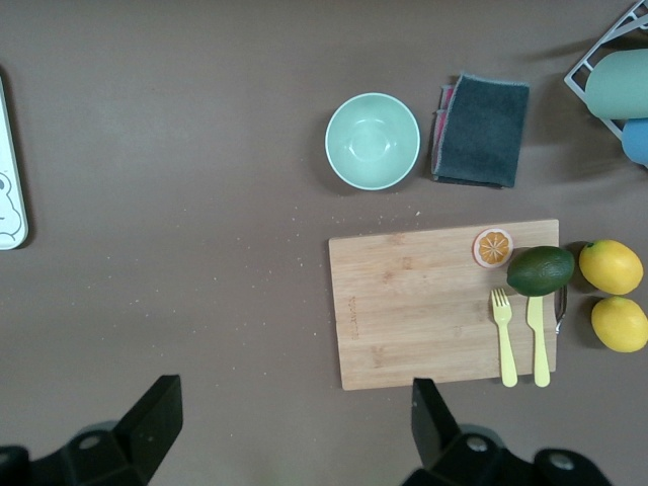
Q: How should I move, left or right, to get my gripper in line with the green bowl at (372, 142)?
A: right
Q: How should I move, left or right, to get my gripper in line with the cutting board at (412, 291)?
A: right
Q: The green bowl relative to the end effector axis, up/down, as seen from the wrist camera? Use cm.
A: 15.5 cm up
Q: Tell me how much farther the gripper must advance to line up with the cutting board. Use cm.
A: around 40.3 cm
